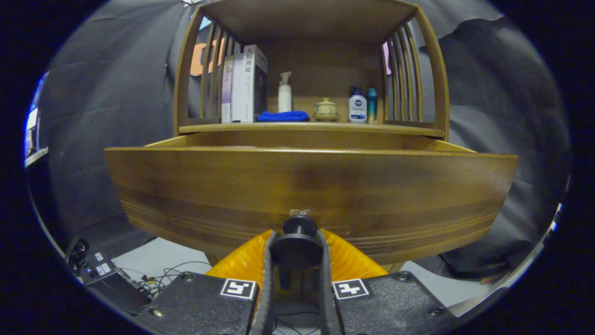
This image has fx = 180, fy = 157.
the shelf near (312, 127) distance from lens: 29.4 cm
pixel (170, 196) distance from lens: 15.2 cm
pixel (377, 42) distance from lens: 46.4 cm
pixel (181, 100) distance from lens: 30.3 cm
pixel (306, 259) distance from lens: 10.8 cm
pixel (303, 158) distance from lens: 13.1 cm
